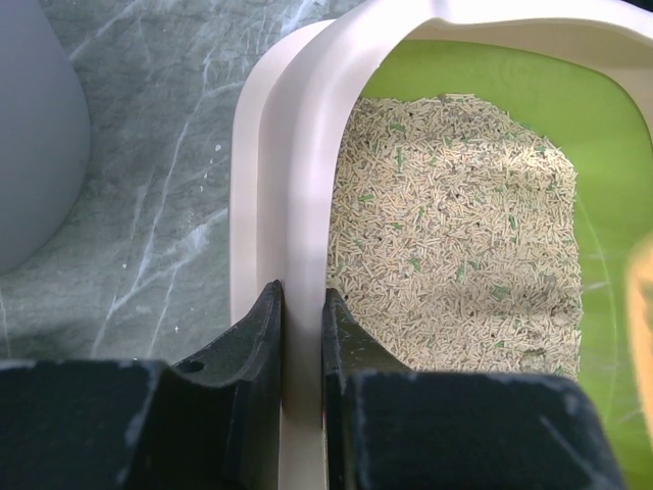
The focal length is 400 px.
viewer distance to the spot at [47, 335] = 23 cm
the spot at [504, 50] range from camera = 23 cm
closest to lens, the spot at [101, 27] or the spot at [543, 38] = the spot at [543, 38]
